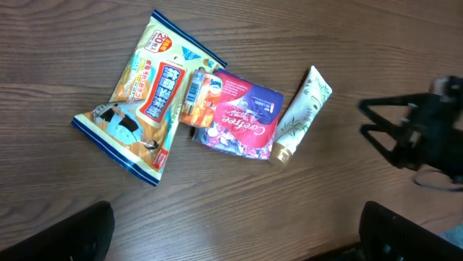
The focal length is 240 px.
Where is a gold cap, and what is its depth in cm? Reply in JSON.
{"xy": [280, 156], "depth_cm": 41.8}
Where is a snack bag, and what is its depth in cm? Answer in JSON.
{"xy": [129, 125], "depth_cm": 31.8}
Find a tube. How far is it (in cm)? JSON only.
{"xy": [314, 93], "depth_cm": 46.8}
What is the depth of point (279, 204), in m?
0.478
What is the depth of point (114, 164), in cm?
35.5
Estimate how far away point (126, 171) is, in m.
0.362
